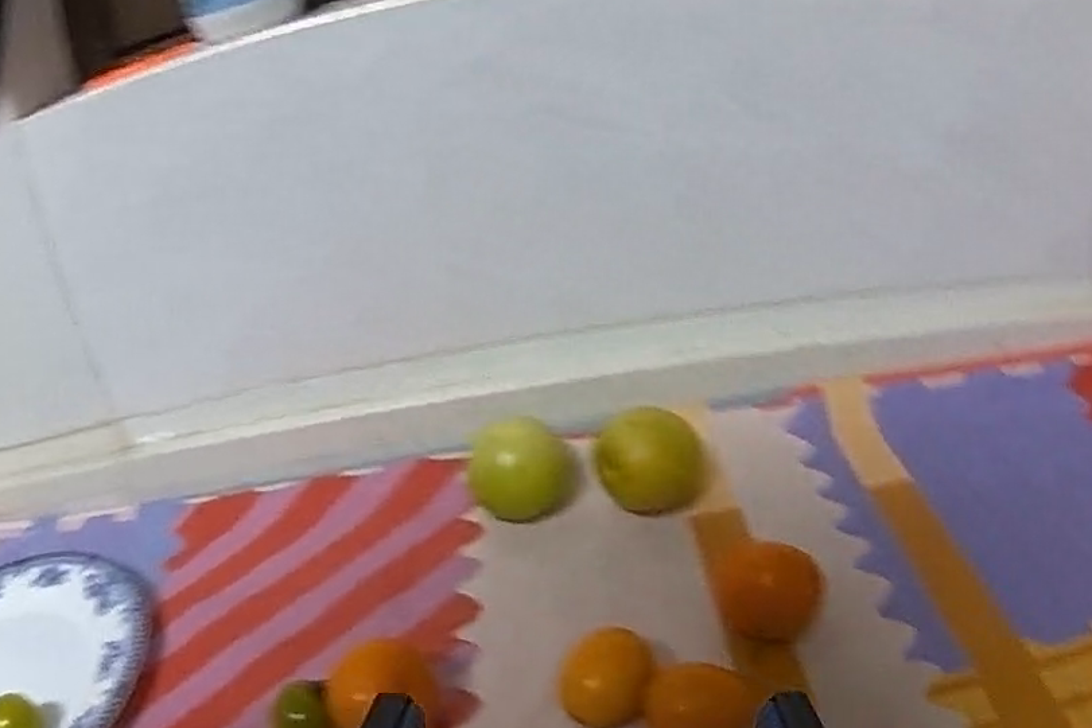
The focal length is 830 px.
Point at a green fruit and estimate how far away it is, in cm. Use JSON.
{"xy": [648, 458], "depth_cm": 36.6}
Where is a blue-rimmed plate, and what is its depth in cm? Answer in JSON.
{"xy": [57, 629], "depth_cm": 36.5}
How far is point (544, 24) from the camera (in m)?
0.336
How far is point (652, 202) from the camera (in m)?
0.389
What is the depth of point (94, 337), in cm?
40.0
